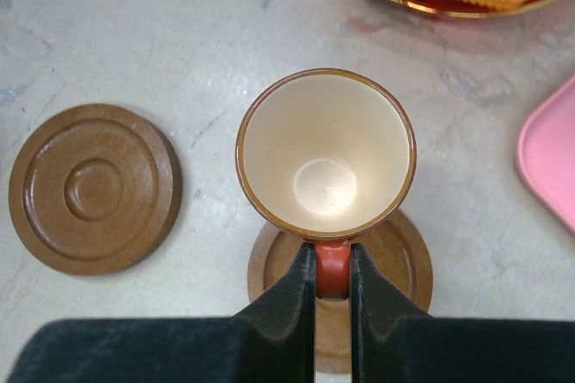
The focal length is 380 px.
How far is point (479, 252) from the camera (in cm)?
22.8
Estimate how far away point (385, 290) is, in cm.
9.5
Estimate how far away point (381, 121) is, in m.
0.143
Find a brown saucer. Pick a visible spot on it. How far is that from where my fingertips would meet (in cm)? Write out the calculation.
Where the fingertips would meet: at (333, 250), depth ≈ 15.0 cm
Brown saucer: at (96, 173), depth ≈ 23.9 cm
Ahead = object depth - fingertip depth = 23.9 - 15.0 = 8.9 cm
Right of the fingertips ≈ -15.4 cm
Down from the fingertips ≈ -4.0 cm
Straight-line distance = √(ahead² + right² + down²) = √(8.9² + (-15.4)² + (-4.0)²) = 18.2 cm
